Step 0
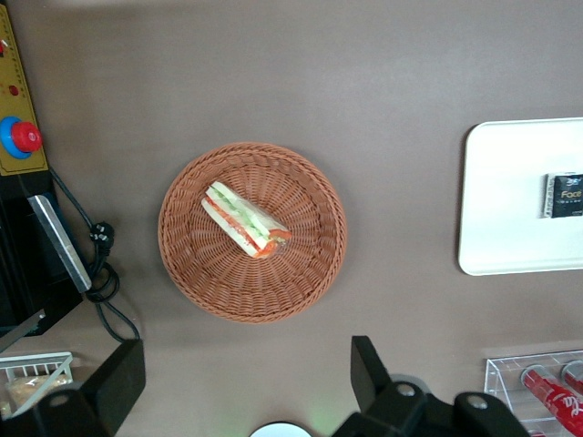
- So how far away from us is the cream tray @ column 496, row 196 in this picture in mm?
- 602 mm
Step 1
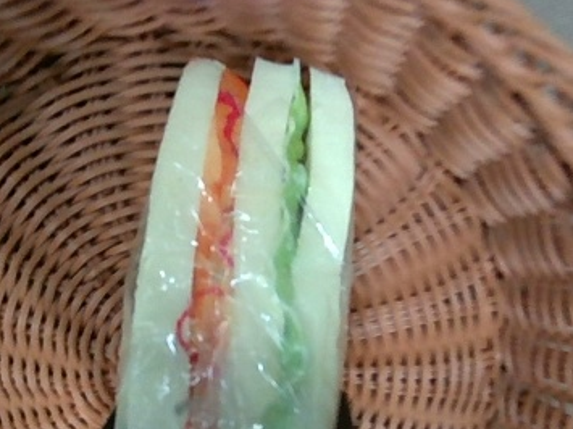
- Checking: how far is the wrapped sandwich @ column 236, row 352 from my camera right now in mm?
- 142 mm
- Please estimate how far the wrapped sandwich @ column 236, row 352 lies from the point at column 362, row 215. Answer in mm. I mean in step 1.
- 82 mm
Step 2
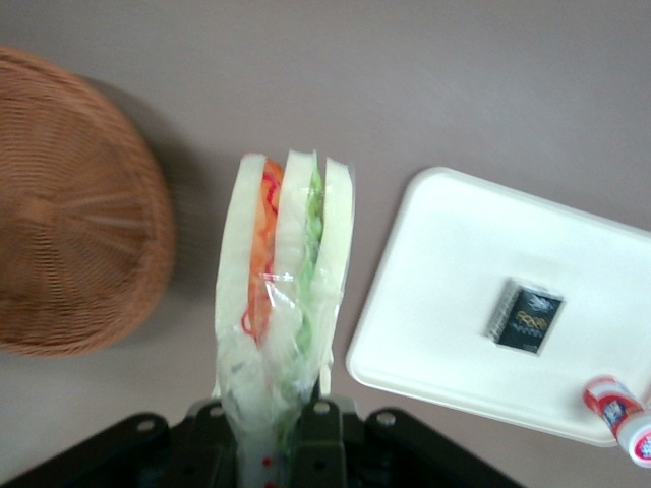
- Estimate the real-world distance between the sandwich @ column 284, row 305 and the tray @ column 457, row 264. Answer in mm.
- 347 mm
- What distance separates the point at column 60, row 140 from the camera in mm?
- 386 mm
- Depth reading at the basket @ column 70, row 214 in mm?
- 409 mm
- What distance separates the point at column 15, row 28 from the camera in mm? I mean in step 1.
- 183 mm
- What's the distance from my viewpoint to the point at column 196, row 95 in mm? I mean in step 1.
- 165 mm
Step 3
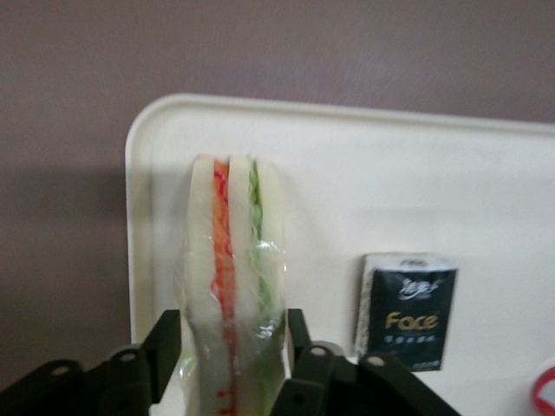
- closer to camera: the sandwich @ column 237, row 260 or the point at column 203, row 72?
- The sandwich @ column 237, row 260
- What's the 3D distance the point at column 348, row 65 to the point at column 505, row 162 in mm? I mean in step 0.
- 308 mm
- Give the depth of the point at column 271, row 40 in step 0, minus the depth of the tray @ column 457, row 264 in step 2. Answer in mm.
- 106 mm
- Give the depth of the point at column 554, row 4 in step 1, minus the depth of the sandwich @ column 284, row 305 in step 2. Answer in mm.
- 83 mm
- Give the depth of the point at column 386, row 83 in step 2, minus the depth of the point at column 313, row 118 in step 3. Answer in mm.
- 176 mm
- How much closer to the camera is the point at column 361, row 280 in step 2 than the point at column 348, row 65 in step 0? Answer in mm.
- 109 mm
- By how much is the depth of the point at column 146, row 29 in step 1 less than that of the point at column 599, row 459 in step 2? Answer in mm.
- 319 mm
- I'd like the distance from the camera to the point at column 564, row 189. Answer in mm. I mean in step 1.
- 169 mm
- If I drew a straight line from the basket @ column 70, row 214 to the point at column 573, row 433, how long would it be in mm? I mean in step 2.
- 650 mm
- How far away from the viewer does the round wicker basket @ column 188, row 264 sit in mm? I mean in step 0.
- 587 mm
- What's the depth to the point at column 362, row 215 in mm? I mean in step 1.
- 208 mm
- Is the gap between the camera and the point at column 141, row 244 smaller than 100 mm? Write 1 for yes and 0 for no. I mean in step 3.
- 0
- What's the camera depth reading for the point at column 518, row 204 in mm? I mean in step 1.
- 185 mm
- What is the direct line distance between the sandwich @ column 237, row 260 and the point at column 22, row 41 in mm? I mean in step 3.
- 172 mm
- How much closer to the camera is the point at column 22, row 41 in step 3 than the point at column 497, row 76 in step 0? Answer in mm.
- 375 mm
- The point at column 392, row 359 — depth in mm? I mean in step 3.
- 108 mm
